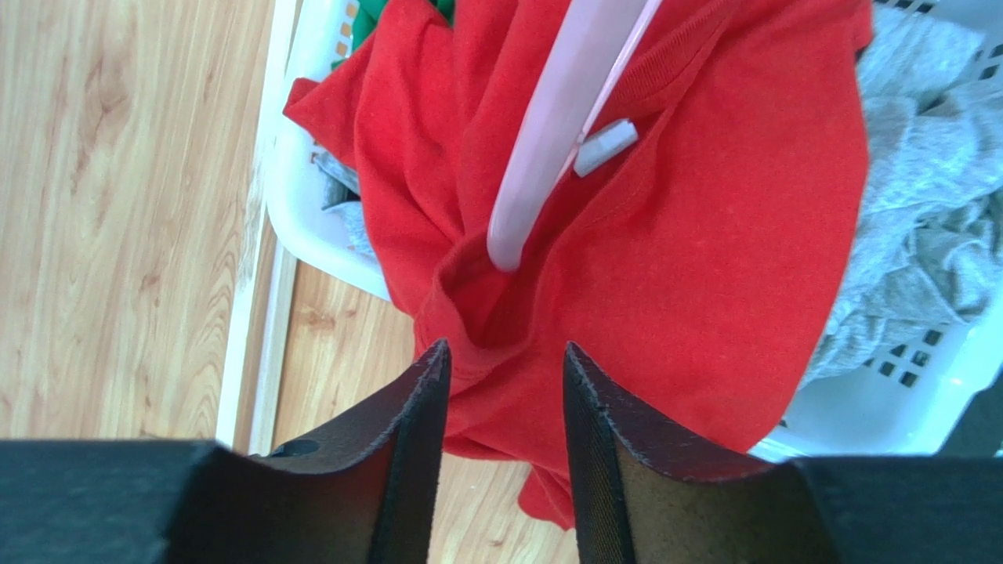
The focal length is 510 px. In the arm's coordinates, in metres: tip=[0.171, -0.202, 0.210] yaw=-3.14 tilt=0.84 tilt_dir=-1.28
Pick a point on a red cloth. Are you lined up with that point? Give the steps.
Red cloth: at (680, 272)
Going straight down, the gripper lands at: (550, 324)
Gap right in the picture ≈ 0.049 m
Gap up in the picture ≈ 0.021 m
Picture right, in the arm's axes = (cos(yaw), sin(yaw)) = (cos(-3.14), sin(-3.14)) = (-1.000, -0.002)
Picture up, in the arm's axes = (-sin(yaw), cos(yaw)) = (0.002, -1.000)
Move = gap right × picture right + gap up × picture up = 0.049 × (-1.000, -0.002) + 0.021 × (0.002, -1.000) = (-0.049, -0.021) m
Target = tip + move = (0.171, -0.202) + (-0.049, -0.021) = (0.122, -0.223) m
Length of the move = √((-0.049)² + (-0.021)²) = 0.053 m
Lined up (within 0.02 m)? 0.053 ≥ 0.02, so no
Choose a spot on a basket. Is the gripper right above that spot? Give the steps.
Basket: at (886, 410)
Going straight down, the gripper lands at: (550, 324)
Gap right in the picture ≈ 0.140 m
Gap up in the picture ≈ -0.040 m
Picture right, in the arm's axes = (cos(yaw), sin(yaw)) = (cos(-3.14), sin(-3.14)) = (-1.000, -0.002)
Picture up, in the arm's axes = (-sin(yaw), cos(yaw)) = (0.002, -1.000)
Move = gap right × picture right + gap up × picture up = 0.140 × (-1.000, -0.002) + (-0.040) × (0.002, -1.000) = (-0.140, 0.040) m
Target = tip + move = (0.171, -0.202) + (-0.140, 0.040) = (0.031, -0.162) m
Length of the move = √((-0.140)² + 0.040²) = 0.146 m
Lined up (within 0.02 m)? 0.146 ≥ 0.02, so no
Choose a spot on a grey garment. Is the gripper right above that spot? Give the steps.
Grey garment: at (921, 49)
Going straight down, the gripper lands at: (550, 324)
Gap right in the picture ≈ 0.145 m
Gap up in the picture ≈ 0.118 m
Picture right, in the arm's axes = (cos(yaw), sin(yaw)) = (cos(-3.14), sin(-3.14)) = (-1.000, -0.002)
Picture up, in the arm's axes = (-sin(yaw), cos(yaw)) = (0.002, -1.000)
Move = gap right × picture right + gap up × picture up = 0.145 × (-1.000, -0.002) + 0.118 × (0.002, -1.000) = (-0.145, -0.118) m
Target = tip + move = (0.171, -0.202) + (-0.145, -0.118) = (0.026, -0.320) m
Length of the move = √((-0.145)² + (-0.118)²) = 0.187 m
Lined up (within 0.02 m)? 0.187 ≥ 0.02, so no
